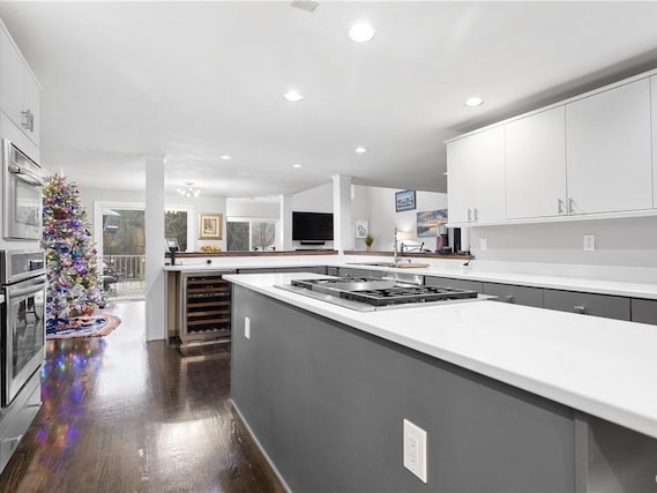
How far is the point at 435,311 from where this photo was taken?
4.16 feet

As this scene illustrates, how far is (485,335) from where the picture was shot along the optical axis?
3.08 feet

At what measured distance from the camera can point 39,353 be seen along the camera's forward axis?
2.45 metres

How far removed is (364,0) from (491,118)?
207cm

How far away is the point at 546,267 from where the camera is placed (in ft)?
10.4

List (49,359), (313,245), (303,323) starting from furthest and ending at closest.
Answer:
(313,245)
(49,359)
(303,323)

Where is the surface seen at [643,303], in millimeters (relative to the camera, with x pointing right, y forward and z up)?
(1658, 1978, -298)

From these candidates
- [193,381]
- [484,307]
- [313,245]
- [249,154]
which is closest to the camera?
[484,307]

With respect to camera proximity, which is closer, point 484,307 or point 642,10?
point 484,307

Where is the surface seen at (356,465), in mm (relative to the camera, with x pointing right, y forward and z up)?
(89, 1212, -701)

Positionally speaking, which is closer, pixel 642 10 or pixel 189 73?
pixel 642 10

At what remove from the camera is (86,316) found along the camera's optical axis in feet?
18.6

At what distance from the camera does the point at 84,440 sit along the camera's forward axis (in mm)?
2185

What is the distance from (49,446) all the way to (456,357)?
2.42m

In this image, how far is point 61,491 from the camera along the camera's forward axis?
174 cm

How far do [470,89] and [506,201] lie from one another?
97cm

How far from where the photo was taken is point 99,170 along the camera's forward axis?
584cm

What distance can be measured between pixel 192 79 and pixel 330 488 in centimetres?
260

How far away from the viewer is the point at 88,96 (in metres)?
2.98

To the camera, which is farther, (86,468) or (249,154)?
(249,154)

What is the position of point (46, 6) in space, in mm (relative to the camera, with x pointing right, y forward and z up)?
(-1385, 1884, 1181)

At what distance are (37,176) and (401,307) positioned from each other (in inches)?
95.4

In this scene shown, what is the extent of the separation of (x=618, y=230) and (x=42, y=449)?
390 cm
